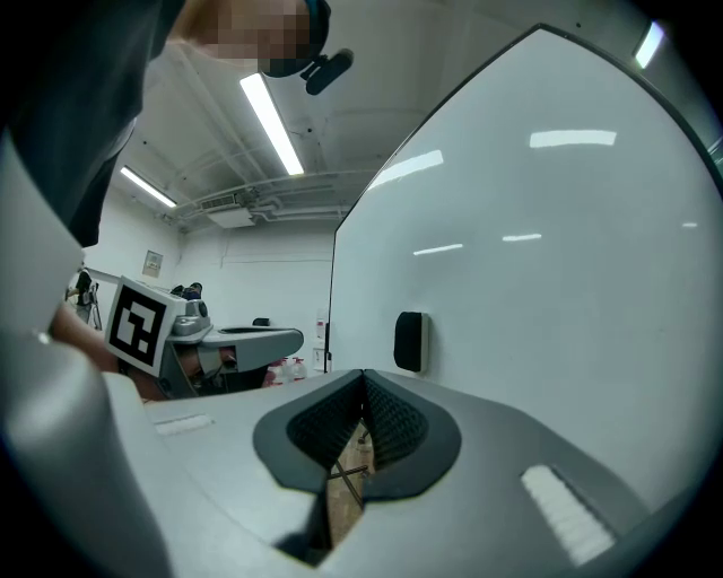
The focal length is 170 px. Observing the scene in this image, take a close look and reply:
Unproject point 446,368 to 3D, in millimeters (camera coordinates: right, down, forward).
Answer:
(144, 143, 257)

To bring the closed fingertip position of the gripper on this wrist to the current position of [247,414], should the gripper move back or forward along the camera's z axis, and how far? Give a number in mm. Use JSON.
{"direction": "back", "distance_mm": 54}

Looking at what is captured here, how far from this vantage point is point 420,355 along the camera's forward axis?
0.289 meters

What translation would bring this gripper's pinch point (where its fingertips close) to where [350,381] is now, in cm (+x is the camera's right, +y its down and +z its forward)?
(0.0, 0.5, -1.2)

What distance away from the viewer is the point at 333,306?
888 millimetres

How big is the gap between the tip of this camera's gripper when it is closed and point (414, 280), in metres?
0.289

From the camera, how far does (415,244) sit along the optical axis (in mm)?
371

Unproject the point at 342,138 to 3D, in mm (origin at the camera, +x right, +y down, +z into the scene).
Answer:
(-281, -2124, 2010)

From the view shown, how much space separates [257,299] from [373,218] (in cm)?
299.8

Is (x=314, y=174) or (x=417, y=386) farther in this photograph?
(x=314, y=174)

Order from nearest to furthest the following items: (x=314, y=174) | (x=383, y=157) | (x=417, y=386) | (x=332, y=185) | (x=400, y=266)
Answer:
(x=417, y=386) → (x=400, y=266) → (x=314, y=174) → (x=383, y=157) → (x=332, y=185)

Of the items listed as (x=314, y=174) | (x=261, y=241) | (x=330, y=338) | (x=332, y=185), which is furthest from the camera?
(x=261, y=241)

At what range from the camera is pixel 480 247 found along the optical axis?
0.751 feet

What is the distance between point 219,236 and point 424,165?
14.400 ft

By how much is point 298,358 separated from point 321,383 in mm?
2884

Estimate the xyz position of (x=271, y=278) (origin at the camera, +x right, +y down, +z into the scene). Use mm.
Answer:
(-1642, -121, 2878)

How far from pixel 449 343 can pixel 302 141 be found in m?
2.987

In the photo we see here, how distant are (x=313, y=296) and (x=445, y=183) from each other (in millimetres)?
2737

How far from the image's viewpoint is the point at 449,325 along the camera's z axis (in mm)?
268

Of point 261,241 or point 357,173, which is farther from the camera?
point 261,241

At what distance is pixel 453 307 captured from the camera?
265 millimetres

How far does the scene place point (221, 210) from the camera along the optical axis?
8.179 feet

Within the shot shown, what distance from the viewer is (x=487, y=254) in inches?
8.60

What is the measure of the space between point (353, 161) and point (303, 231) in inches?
60.26

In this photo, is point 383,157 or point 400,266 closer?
point 400,266

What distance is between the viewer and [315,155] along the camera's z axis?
2.260 metres

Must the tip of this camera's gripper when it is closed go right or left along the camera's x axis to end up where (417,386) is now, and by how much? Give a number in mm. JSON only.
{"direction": "right", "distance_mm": 39}
